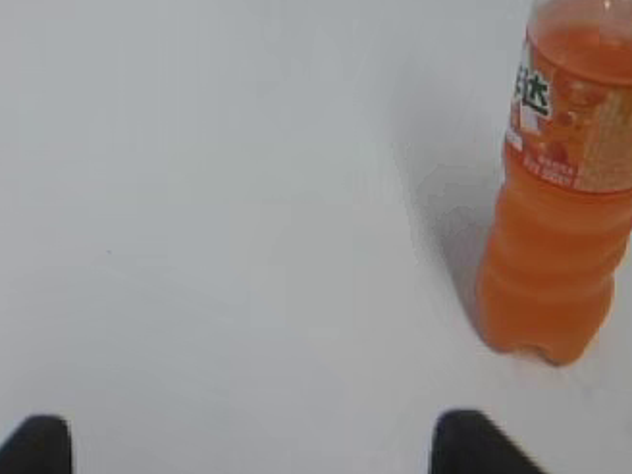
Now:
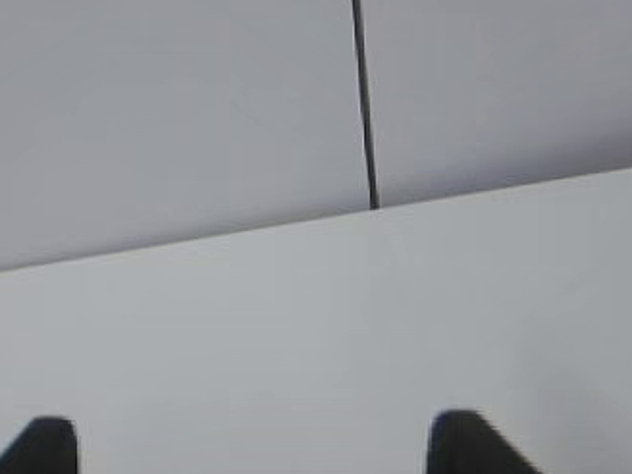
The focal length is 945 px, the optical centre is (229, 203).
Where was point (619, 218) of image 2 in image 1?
out of view
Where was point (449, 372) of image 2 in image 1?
[322, 64]
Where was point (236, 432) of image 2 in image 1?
[126, 103]
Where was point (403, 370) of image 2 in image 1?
[281, 62]
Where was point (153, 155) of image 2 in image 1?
out of view
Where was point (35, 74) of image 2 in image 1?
out of view
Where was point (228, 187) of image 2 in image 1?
out of view
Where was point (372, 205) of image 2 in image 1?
out of view
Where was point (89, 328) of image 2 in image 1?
out of view
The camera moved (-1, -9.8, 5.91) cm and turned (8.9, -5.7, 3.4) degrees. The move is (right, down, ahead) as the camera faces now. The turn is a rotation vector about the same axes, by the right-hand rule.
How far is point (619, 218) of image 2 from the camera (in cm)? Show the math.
Same point in image 1: out of view, so can't triangulate
Depth ≈ 64.4 cm
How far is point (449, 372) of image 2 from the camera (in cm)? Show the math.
Same point in image 1: (322, 64)
Lens distortion: small
Without the rotation = (322, 64) rotated by (-8.9, 5.7, -3.4) degrees = (413, 203)
Parallax in y = 203 − 372 = -169 px
Pixels from centre = 203 − 203 = 0 px
Depth = (focal length × move down − pixels from centre × move ahead) / parallax = (945 × (-9.8) − 0 × 5.91) / (-169) = (-9261 − 0) / (-169) = -9261 / (-169) = 54.8 cm
